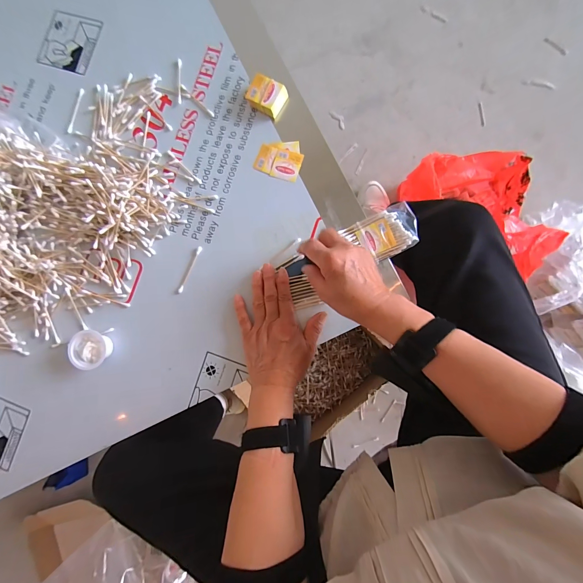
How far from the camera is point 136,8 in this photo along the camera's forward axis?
1.551 ft

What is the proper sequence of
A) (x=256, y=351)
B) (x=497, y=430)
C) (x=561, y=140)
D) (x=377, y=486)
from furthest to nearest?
(x=561, y=140)
(x=256, y=351)
(x=377, y=486)
(x=497, y=430)

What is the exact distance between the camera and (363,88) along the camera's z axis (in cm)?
90.0

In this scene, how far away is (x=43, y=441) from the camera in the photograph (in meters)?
0.435

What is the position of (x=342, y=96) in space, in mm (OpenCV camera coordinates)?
(156, -596, 903)

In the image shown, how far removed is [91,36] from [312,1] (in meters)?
0.769

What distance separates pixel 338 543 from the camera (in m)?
0.278

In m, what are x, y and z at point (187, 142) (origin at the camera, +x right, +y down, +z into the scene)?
(-0.158, -0.226, 0.450)

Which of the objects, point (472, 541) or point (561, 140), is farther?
point (561, 140)

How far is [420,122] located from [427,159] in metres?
0.316

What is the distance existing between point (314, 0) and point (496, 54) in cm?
57.1

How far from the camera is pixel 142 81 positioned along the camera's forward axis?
458 mm

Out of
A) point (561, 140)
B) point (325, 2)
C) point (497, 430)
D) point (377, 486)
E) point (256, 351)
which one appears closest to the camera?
point (497, 430)

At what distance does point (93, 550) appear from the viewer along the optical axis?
2.458 feet

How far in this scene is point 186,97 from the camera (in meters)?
0.452

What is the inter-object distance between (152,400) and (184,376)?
6.1 centimetres

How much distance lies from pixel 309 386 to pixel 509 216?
625 millimetres

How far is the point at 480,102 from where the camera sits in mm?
866

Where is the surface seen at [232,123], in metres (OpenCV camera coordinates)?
(-0.088, -0.252, 0.444)

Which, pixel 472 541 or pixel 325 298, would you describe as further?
pixel 325 298

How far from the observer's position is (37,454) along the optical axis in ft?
1.428

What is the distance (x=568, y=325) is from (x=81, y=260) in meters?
0.989

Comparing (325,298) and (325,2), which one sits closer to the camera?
(325,298)
